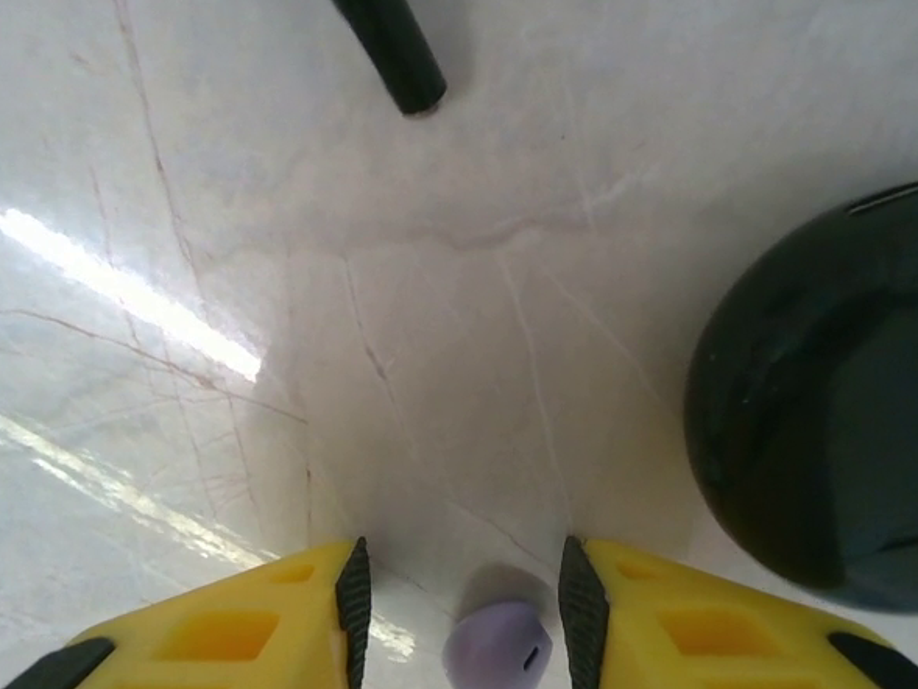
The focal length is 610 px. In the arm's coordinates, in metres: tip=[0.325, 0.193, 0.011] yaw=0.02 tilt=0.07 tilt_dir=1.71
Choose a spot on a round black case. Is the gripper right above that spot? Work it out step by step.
Round black case: at (837, 404)
Spot straight below the gripper: (465, 570)
Error right in the picture ~ 0.036 m
Error up in the picture ~ 0.038 m
Picture right, in the arm's axes = (cos(yaw), sin(yaw)) = (cos(0.02), sin(0.02)) = (1.000, 0.020)
Picture up, in the arm's axes = (-sin(yaw), cos(yaw)) = (-0.020, 1.000)
Move = error right * picture right + error up * picture up = 0.036 * (1.000, 0.020) + 0.038 * (-0.020, 1.000) = (0.035, 0.039) m
Goal = tip + move = (0.325, 0.193) + (0.035, 0.039) = (0.360, 0.232) m
Length of the move = sqrt(0.035**2 + 0.039**2) = 0.052 m
Lined up (within 0.02 m)? 0.052 >= 0.02, so no
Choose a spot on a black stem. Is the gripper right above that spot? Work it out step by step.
Black stem: at (381, 36)
Spot straight below the gripper: (465, 570)
Error right in the picture ~ -0.008 m
Error up in the picture ~ 0.072 m
Picture right, in the arm's axes = (cos(yaw), sin(yaw)) = (cos(0.02), sin(0.02)) = (1.000, 0.020)
Picture up, in the arm's axes = (-sin(yaw), cos(yaw)) = (-0.020, 1.000)
Move = error right * picture right + error up * picture up = -0.008 * (1.000, 0.020) + 0.072 * (-0.020, 1.000) = (-0.009, 0.072) m
Goal = tip + move = (0.325, 0.193) + (-0.009, 0.072) = (0.316, 0.265) m
Length of the move = sqrt((-0.009)**2 + 0.072**2) = 0.073 m
Lined up (within 0.02 m)? 0.073 >= 0.02, so no
